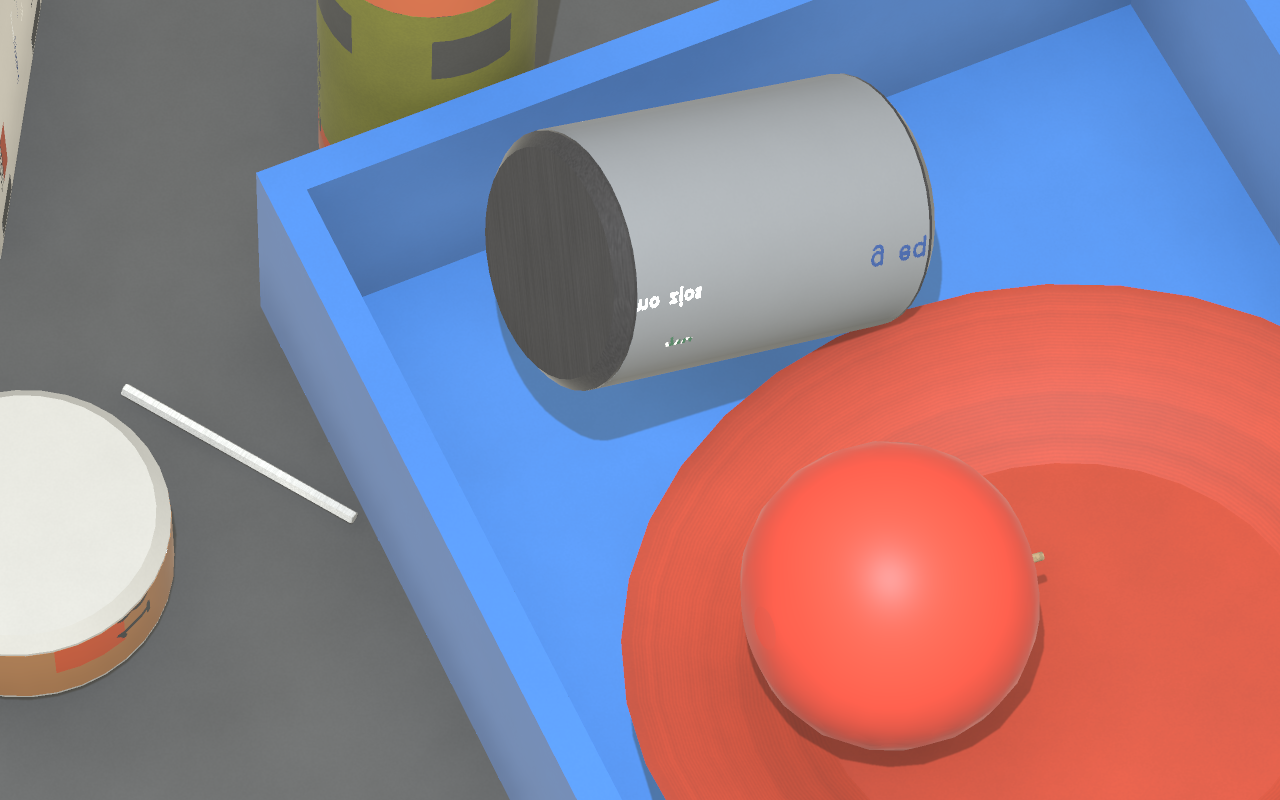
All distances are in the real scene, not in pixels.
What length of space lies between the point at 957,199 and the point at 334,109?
0.633ft

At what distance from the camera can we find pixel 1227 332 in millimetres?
1454

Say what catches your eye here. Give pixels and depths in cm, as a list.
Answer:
- can (708, 229): 139.1 cm

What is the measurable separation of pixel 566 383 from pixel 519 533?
0.069m

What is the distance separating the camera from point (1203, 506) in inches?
56.51

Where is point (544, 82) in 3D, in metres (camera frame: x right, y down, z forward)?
(-0.028, -0.092, 1.457)

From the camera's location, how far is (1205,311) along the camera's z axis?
1457mm

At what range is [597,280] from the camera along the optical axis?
4.549 ft

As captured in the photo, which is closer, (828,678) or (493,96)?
(828,678)

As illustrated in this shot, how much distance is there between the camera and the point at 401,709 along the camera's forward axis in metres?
1.440

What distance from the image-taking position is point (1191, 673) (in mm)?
1399

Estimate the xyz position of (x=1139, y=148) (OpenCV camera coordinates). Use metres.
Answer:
(0.153, -0.077, 1.541)

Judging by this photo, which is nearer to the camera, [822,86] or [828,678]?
[828,678]

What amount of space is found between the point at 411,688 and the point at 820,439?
0.450ft

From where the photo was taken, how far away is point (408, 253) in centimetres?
149.3

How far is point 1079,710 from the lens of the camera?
54.91 inches

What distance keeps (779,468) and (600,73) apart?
12.6 centimetres
